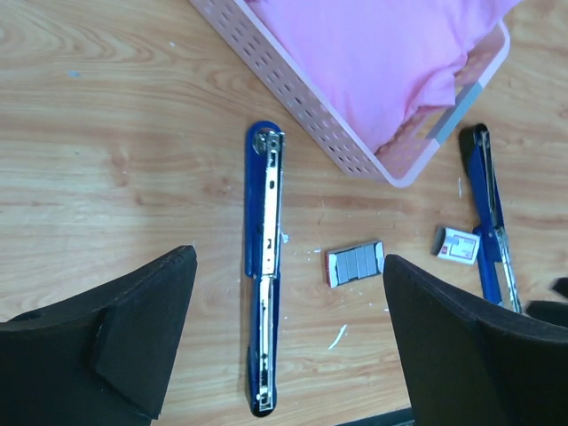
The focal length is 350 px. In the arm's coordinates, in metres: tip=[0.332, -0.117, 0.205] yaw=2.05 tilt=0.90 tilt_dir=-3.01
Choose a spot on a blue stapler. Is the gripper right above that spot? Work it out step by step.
Blue stapler: at (264, 138)
Going straight down, the gripper lands at: (208, 226)
Gap right in the image ≈ 0.046 m
Gap up in the image ≈ 0.083 m
Image right, in the arm's axes = (cos(yaw), sin(yaw)) = (cos(2.05), sin(2.05)) = (-0.461, 0.887)
Image up, in the arm's axes = (-sin(yaw), cos(yaw)) = (-0.887, -0.461)
Move = gap right × image right + gap up × image up = 0.046 × (-0.461, 0.887) + 0.083 × (-0.887, -0.461) = (-0.095, 0.003) m
Target = tip + move = (0.332, -0.117) + (-0.095, 0.003) = (0.237, -0.114) m
Distance to move = √((-0.095)² + 0.003²) = 0.095 m
Lined up (within 0.02 m)? 0.095 ≥ 0.02, so no
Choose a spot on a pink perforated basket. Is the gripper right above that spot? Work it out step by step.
Pink perforated basket: at (399, 161)
Going straight down, the gripper lands at: (208, 226)
Gap right in the image ≈ 0.168 m
Gap up in the image ≈ 0.066 m
Image right, in the arm's axes = (cos(yaw), sin(yaw)) = (cos(2.05), sin(2.05)) = (-0.461, 0.887)
Image up, in the arm's axes = (-sin(yaw), cos(yaw)) = (-0.887, -0.461)
Move = gap right × image right + gap up × image up = 0.168 × (-0.461, 0.887) + 0.066 × (-0.887, -0.461) = (-0.136, 0.119) m
Target = tip + move = (0.332, -0.117) + (-0.136, 0.119) = (0.196, 0.002) m
Distance to move = √((-0.136)² + 0.119²) = 0.181 m
Lined up (within 0.02 m)? 0.181 ≥ 0.02, so no
